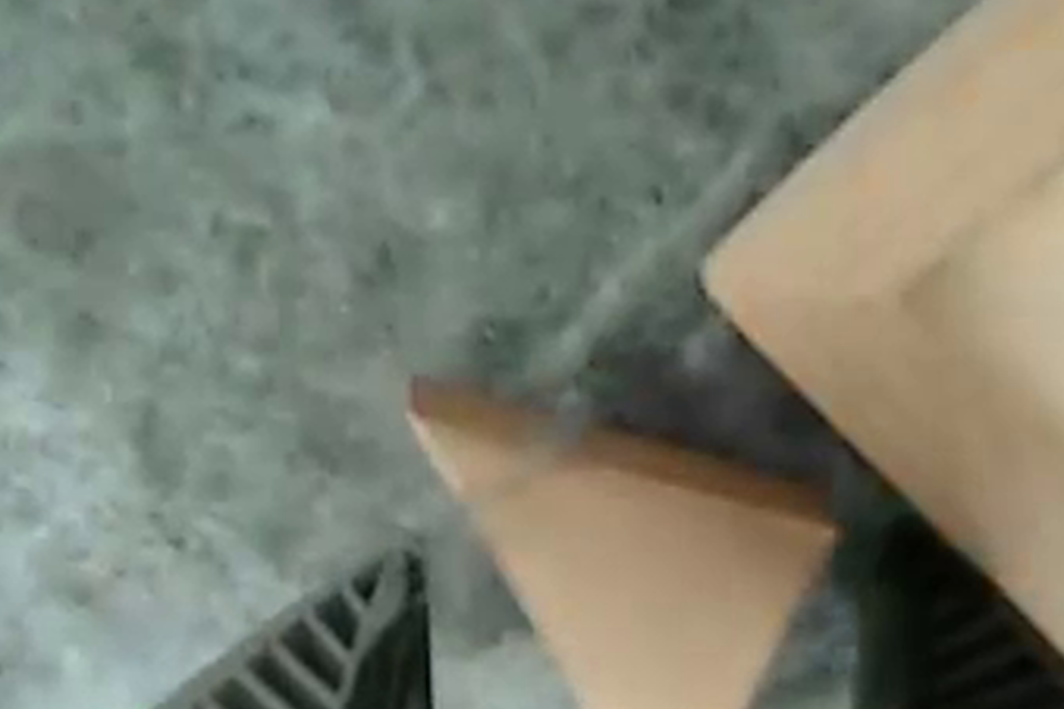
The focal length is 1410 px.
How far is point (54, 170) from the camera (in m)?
0.105
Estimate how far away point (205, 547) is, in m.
0.119
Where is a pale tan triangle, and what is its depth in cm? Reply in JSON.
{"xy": [629, 544], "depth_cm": 11.7}
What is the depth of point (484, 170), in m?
0.104
